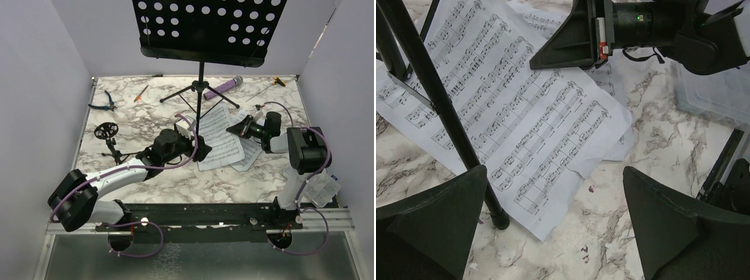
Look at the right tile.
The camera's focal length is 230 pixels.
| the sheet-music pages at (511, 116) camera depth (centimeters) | 30.5 |
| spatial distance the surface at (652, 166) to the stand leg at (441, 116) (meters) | 0.322 |
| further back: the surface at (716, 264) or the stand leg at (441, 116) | stand leg at (441, 116) |
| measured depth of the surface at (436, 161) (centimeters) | 27.2 |
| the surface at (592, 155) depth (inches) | 12.5 |
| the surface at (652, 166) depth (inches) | 15.0 |
